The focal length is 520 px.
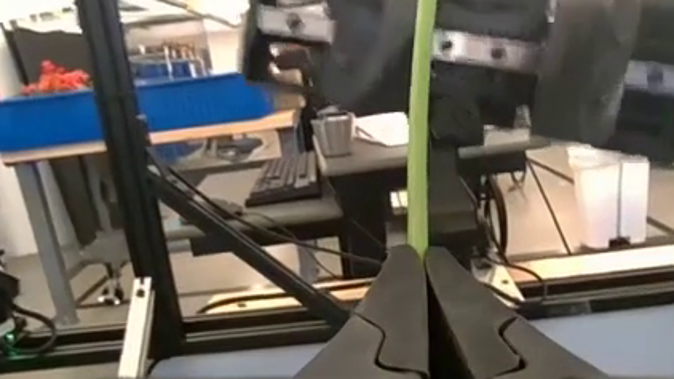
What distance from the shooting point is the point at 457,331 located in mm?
70

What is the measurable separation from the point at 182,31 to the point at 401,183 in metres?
3.814

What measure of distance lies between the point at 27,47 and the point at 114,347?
382.4 centimetres

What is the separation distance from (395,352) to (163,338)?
644mm

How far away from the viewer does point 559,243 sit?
2921 millimetres

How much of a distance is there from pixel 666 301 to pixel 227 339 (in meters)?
0.537

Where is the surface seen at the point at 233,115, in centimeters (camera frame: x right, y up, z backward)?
(-43.1, 31.2, -222.0)

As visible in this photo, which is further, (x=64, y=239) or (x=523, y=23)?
(x=64, y=239)

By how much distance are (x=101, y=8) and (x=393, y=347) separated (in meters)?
0.609

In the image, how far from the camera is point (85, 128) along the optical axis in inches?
84.75

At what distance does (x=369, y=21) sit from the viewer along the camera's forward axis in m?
0.193

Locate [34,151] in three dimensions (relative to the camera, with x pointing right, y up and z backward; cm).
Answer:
(-125.3, 16.0, -221.7)

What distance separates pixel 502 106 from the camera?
21.9 centimetres

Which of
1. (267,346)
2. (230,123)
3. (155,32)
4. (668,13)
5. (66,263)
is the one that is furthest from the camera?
(155,32)

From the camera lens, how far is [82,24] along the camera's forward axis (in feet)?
1.877

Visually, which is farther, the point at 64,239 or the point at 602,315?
the point at 64,239

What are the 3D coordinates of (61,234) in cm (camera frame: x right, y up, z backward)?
(-139.7, -22.7, -271.5)

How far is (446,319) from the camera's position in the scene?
2.94 inches

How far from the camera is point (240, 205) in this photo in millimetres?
1053

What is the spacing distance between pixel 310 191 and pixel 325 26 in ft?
2.849

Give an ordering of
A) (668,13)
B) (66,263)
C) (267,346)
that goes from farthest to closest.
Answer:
(66,263) → (267,346) → (668,13)

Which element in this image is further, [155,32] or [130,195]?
[155,32]

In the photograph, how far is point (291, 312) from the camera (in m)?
0.680
